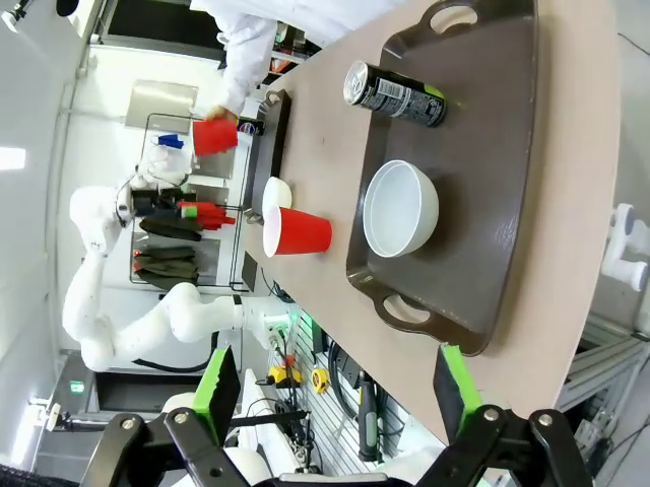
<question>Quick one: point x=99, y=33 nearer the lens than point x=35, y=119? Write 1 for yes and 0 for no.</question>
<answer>0</answer>
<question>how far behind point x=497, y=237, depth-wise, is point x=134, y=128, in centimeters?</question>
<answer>363.6 centimeters</answer>
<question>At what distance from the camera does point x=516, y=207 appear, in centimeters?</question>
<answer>32.1 centimeters</answer>
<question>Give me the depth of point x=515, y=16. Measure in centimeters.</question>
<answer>30.9 centimeters</answer>
